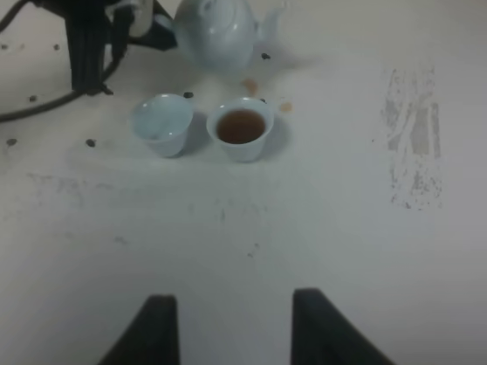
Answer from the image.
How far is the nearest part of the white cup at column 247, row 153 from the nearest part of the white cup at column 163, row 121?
16 mm

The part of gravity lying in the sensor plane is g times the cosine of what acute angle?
51 deg

